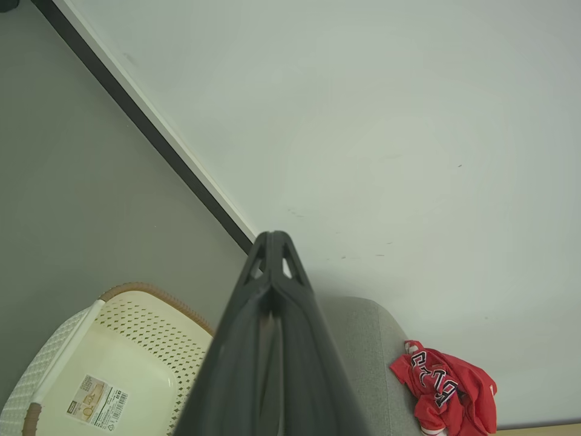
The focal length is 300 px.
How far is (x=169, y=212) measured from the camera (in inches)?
25.85

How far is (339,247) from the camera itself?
2.607 ft

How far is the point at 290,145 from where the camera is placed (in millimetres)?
645

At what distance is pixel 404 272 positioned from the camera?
827 mm

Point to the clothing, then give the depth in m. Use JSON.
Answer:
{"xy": [447, 384], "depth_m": 0.555}

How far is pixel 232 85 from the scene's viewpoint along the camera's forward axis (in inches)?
22.88

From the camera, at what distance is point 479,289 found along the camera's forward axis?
0.836 meters

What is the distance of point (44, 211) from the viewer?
42.5 cm

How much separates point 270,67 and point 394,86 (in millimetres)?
236

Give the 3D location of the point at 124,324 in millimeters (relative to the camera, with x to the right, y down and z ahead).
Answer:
(-268, 172, 441)

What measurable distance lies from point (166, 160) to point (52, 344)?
483mm

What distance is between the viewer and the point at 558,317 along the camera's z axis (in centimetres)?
86.3

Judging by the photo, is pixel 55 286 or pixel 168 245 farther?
pixel 168 245

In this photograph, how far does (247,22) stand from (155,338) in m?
0.578

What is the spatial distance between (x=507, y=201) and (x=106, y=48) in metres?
0.913

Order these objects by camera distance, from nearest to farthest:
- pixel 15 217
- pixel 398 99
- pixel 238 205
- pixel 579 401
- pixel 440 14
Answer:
pixel 15 217
pixel 440 14
pixel 398 99
pixel 238 205
pixel 579 401

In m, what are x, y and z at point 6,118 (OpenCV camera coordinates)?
(-0.448, -0.159, 0.416)

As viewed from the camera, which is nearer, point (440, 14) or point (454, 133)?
point (440, 14)
